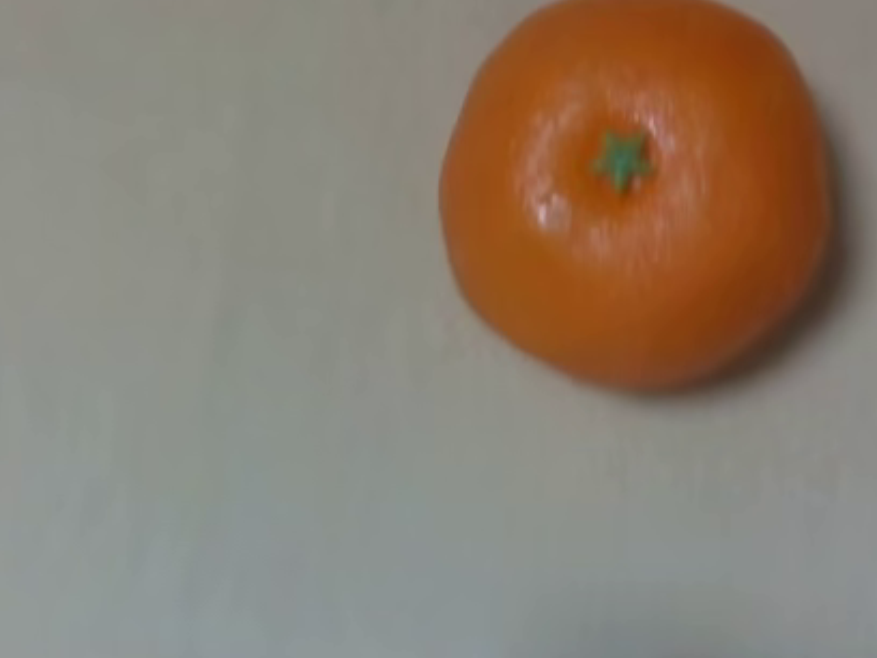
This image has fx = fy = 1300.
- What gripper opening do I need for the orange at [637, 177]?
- 7.5cm
